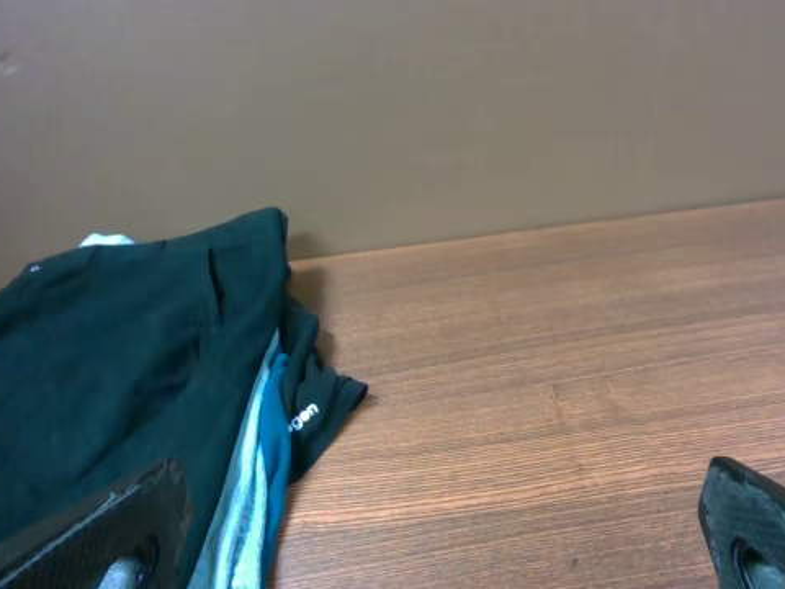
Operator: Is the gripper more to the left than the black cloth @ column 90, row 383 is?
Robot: no
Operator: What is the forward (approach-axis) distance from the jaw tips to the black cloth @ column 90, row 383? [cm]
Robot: The approach-axis offset between the TCP and the black cloth @ column 90, row 383 is 21.5 cm.
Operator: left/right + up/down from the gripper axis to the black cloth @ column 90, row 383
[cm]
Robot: In the end effector's frame, pointing the fingers straight at the black cloth @ column 90, row 383 calls for a shift of 23.7 cm to the left and 13.3 cm down.
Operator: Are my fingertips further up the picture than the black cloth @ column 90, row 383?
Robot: No.
